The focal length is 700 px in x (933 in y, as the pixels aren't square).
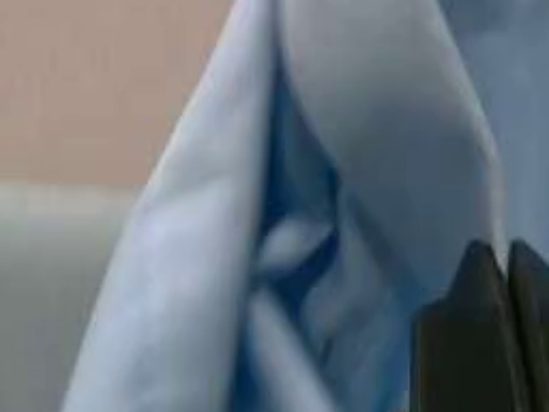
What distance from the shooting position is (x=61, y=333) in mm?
504

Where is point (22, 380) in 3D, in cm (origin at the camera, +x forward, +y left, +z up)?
(50.7, 16.4, -8.9)

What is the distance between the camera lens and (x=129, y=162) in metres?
0.619

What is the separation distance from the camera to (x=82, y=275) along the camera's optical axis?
505mm

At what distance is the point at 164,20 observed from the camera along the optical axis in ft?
2.011

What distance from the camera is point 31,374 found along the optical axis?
0.506 meters

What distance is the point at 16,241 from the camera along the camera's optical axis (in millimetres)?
515

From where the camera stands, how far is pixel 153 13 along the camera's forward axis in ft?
2.013

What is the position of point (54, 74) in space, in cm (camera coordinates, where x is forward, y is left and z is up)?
(62.3, 17.1, 7.7)

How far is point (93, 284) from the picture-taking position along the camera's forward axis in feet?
1.648

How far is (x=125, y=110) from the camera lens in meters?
0.618
